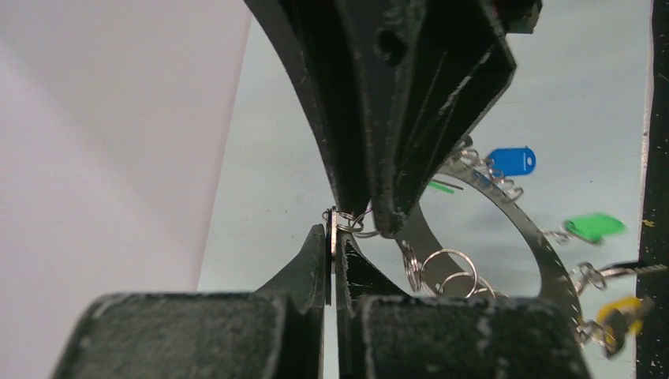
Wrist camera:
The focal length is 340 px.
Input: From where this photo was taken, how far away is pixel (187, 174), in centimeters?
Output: approximately 71.4 centimeters
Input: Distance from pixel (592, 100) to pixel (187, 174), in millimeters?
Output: approximately 686 millimeters
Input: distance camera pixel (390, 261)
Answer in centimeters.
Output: approximately 43.1 centimeters
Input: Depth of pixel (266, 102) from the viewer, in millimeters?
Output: approximately 690 millimeters
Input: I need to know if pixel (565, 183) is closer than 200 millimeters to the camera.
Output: no
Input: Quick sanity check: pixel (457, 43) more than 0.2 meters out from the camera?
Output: no
